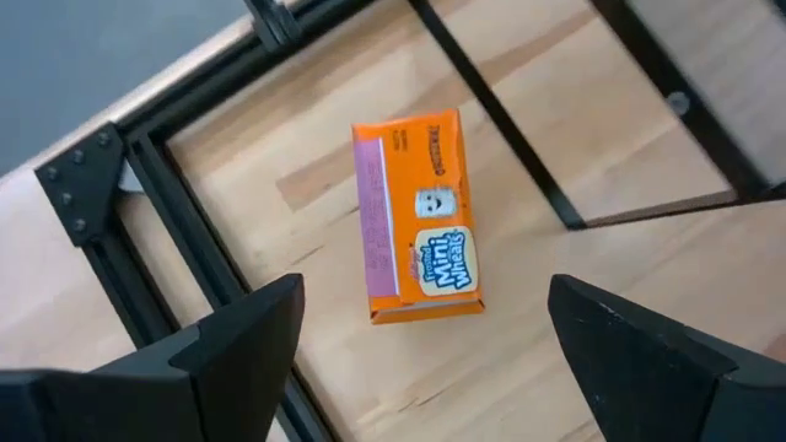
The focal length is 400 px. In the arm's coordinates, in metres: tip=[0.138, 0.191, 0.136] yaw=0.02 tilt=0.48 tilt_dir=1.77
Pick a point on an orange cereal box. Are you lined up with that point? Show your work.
Orange cereal box: at (410, 163)
Spot straight below the gripper: (433, 289)
Error right in the picture ≈ -0.007 m
Error up in the picture ≈ 0.044 m
Picture right, in the arm's axes = (cos(yaw), sin(yaw)) = (cos(0.02), sin(0.02)) = (1.000, 0.020)
Picture up, in the arm's axes = (-sin(yaw), cos(yaw)) = (-0.020, 1.000)
Move = error right × picture right + error up × picture up = -0.007 × (1.000, 0.020) + 0.044 × (-0.020, 1.000) = (-0.008, 0.044) m
New position = tip + move = (0.138, 0.191) + (-0.008, 0.044) = (0.130, 0.235) m
Distance to move = √((-0.008)² + 0.044²) = 0.045 m
Lined up (within 0.02 m)? 0.045 ≥ 0.02, so no
